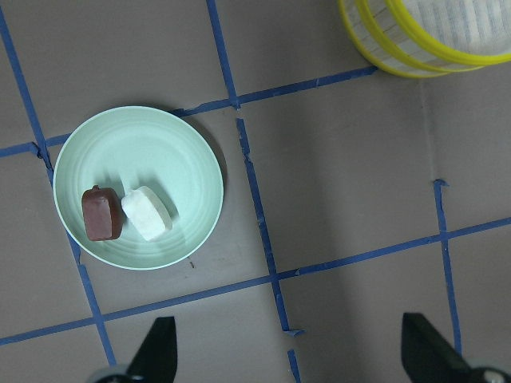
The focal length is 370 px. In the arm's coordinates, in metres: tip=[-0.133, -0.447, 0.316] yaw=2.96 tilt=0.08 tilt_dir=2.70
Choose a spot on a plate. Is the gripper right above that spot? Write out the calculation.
Plate: pixel (136, 144)
Spot straight below the gripper: (249, 204)
Gap right in the image ≈ -0.136 m
Gap up in the image ≈ 0.081 m
Image right, in the arm's axes = (cos(yaw), sin(yaw)) = (cos(2.96), sin(2.96)) = (-0.984, 0.181)
Image up, in the arm's axes = (-sin(yaw), cos(yaw)) = (-0.181, -0.984)
Move = gap right · image right + gap up · image up = -0.136 · (-0.984, 0.181) + 0.081 · (-0.181, -0.984) = (0.119, -0.104) m
Target = tip + move = (-0.133, -0.447) + (0.119, -0.104) = (-0.014, -0.551) m
Distance to move = √(0.119² + (-0.104)²) = 0.158 m
Lined up (within 0.02 m)? 0.158 ≥ 0.02, so no
